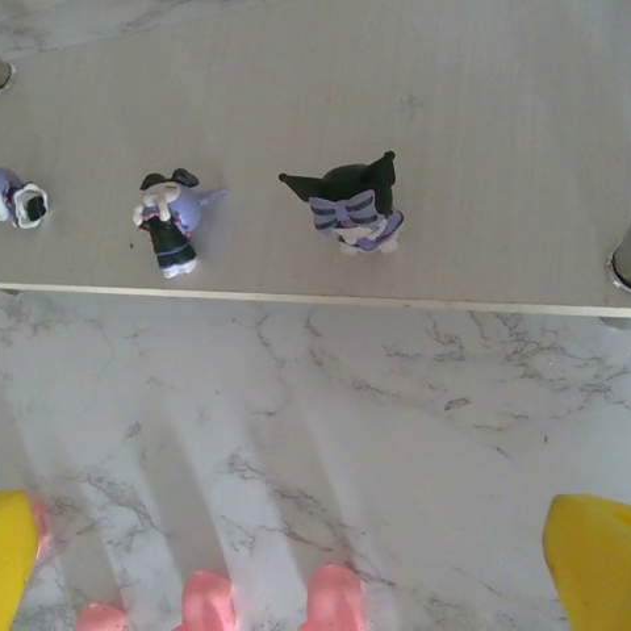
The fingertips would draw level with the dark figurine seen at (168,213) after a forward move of 211 mm.
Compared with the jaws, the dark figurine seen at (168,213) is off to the left.
